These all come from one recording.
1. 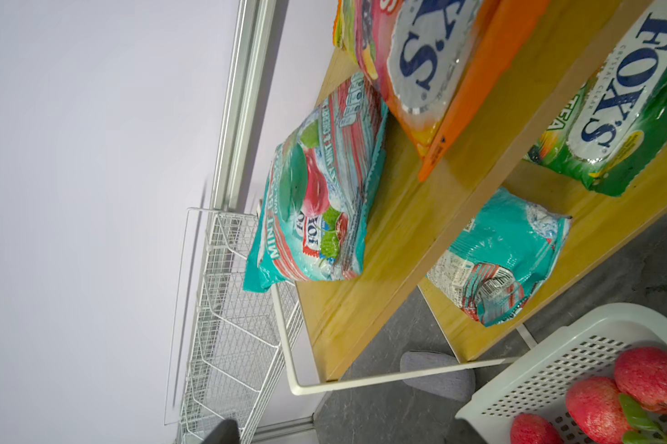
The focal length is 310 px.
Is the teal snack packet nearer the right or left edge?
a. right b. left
a. right

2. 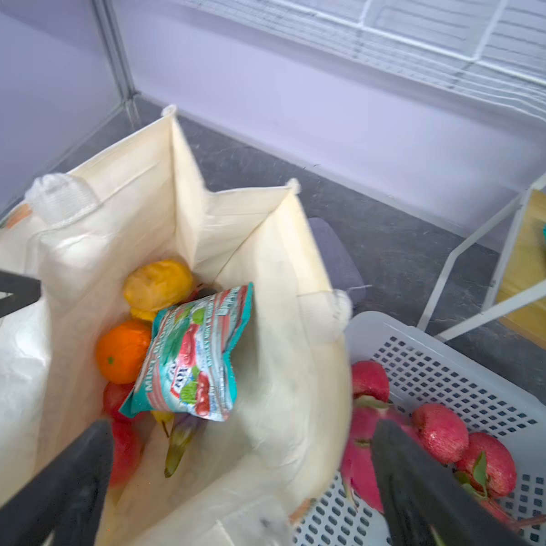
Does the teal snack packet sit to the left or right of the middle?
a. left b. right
a. left

